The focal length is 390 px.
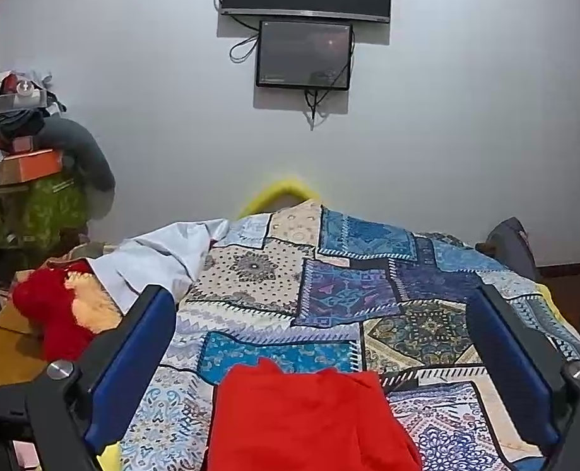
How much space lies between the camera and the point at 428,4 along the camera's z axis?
1453 millimetres

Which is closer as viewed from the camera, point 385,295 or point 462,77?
point 385,295

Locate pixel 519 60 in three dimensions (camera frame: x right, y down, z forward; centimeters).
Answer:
(112.7, -83.7, 152.5)

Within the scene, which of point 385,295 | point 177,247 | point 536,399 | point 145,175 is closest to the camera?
point 536,399

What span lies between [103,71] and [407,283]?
1624 mm

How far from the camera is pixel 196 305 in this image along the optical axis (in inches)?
28.87

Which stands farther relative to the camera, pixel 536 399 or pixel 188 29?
pixel 188 29

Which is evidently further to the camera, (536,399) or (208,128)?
(208,128)

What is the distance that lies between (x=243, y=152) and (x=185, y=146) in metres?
0.270

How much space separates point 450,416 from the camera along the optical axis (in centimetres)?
45.4

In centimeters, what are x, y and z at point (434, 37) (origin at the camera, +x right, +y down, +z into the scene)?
(65.3, -88.9, 151.0)

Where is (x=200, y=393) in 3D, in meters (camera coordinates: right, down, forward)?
(-0.129, 0.226, 0.512)

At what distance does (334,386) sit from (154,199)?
59.75 inches

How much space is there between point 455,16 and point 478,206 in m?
0.944

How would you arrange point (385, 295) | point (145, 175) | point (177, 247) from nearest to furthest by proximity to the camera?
1. point (385, 295)
2. point (177, 247)
3. point (145, 175)

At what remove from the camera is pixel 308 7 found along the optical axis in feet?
4.661

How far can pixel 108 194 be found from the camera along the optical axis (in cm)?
177.6

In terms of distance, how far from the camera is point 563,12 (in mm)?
1415

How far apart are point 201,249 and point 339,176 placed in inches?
38.11

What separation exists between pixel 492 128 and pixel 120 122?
5.888ft

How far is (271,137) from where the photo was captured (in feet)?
5.530

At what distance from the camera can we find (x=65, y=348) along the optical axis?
1.790 ft

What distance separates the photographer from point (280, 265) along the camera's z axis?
892mm
